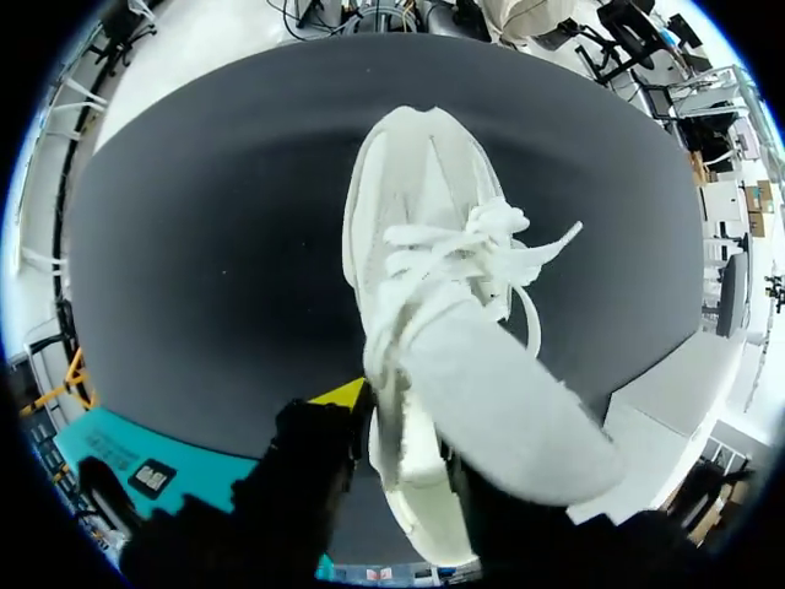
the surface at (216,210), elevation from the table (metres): 0.000
